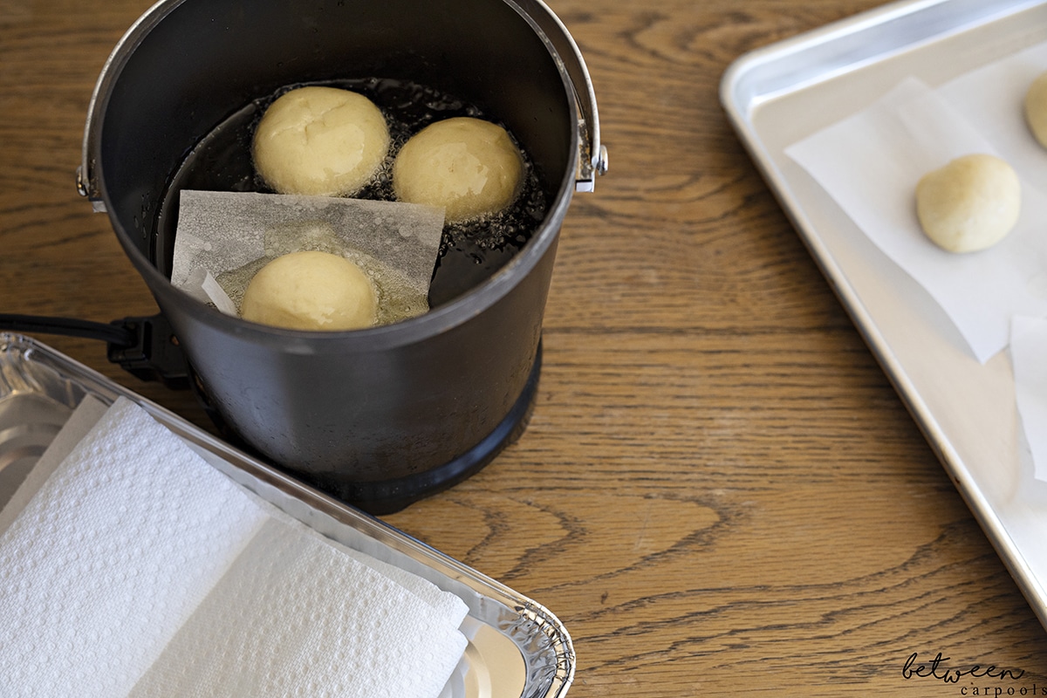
[INFO] the pot base at pixel (419, 482) vs the raw dough ball at pixel (310, 293) closest: raw dough ball
[INFO] the parchment paper square in oil at pixel (304, 226) depth (metres): 0.595
[INFO] larger by longest dimension, the raw dough ball at pixel (310, 293) vs the parchment paper square in oil at pixel (304, 226): parchment paper square in oil
[INFO] point-to-point distance the raw dough ball at pixel (310, 293)–the parchment paper square in oil at pixel (304, 226) (metres): 0.058
